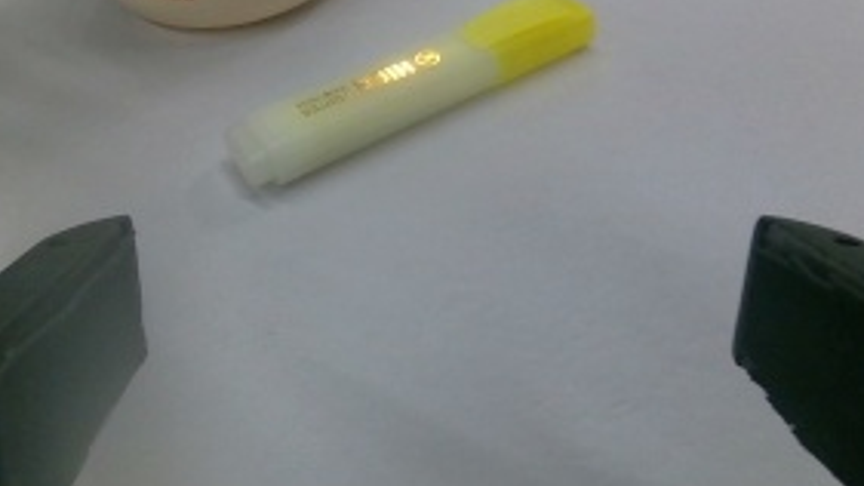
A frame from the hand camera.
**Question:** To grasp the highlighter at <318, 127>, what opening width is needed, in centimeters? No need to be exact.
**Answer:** 2

